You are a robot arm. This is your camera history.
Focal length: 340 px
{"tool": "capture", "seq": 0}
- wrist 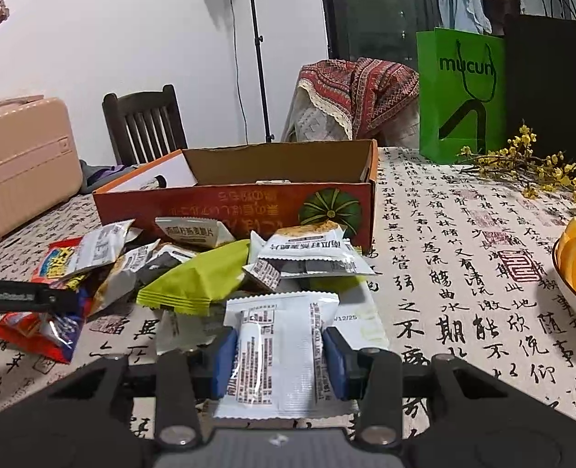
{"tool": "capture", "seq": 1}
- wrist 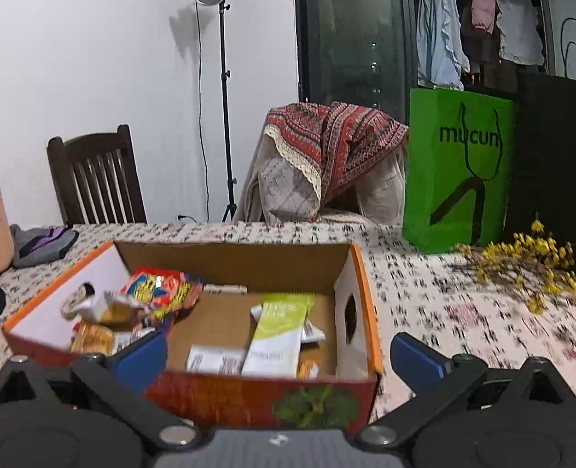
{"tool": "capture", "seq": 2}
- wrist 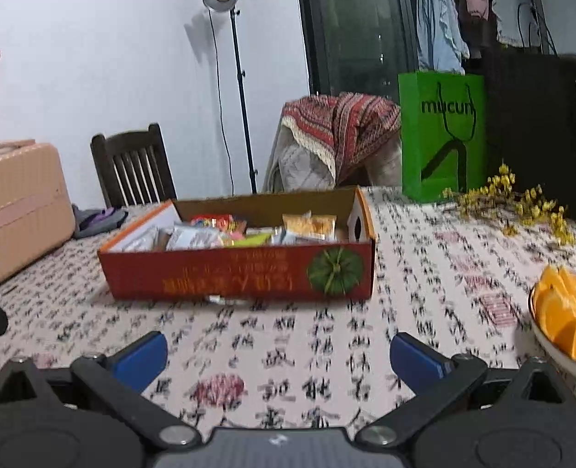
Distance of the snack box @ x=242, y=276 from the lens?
36.4 centimetres
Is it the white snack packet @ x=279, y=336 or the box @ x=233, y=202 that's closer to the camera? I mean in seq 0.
the white snack packet
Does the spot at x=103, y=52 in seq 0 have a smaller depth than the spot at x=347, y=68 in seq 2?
yes
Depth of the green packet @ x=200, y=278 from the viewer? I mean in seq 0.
20.3 centimetres
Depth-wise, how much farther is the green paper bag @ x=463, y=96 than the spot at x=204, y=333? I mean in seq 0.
34.0 centimetres
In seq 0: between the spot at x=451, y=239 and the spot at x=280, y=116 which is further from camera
the spot at x=280, y=116
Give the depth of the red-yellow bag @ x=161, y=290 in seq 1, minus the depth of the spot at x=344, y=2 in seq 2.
-141.6 centimetres
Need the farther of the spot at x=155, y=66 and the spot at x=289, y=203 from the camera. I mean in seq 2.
the spot at x=155, y=66
